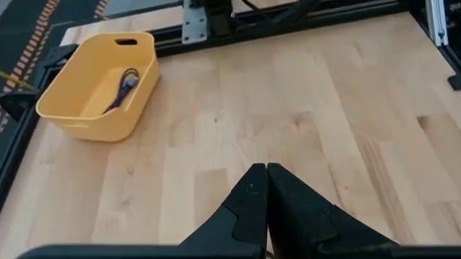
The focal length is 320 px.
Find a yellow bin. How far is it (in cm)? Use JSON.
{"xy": [79, 95], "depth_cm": 57.3}
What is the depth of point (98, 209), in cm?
45.2
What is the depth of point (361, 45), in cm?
56.6
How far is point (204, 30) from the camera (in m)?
0.635
